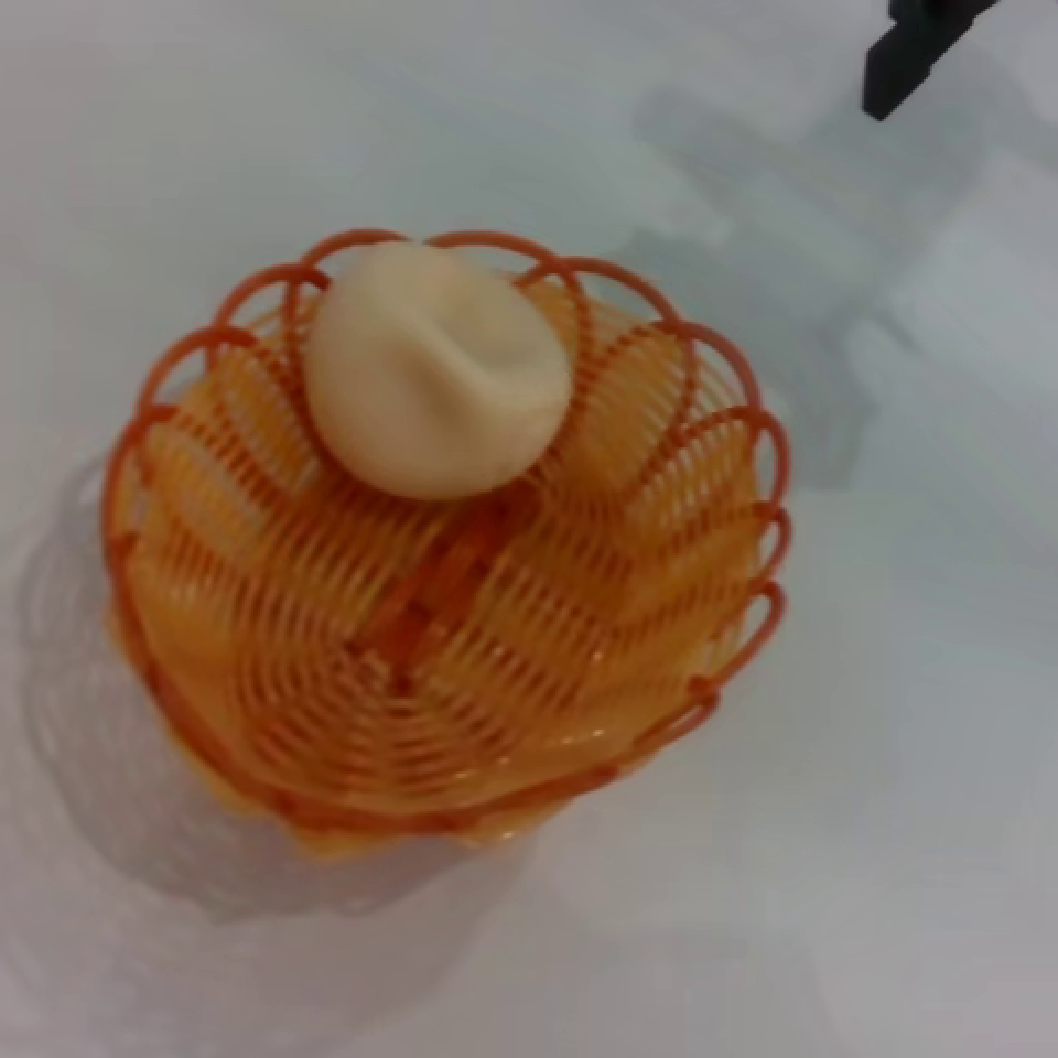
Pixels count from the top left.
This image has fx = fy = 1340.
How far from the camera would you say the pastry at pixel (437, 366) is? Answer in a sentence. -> The pastry at pixel (437, 366) is at a depth of 11 in.
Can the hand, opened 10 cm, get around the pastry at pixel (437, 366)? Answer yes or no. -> yes
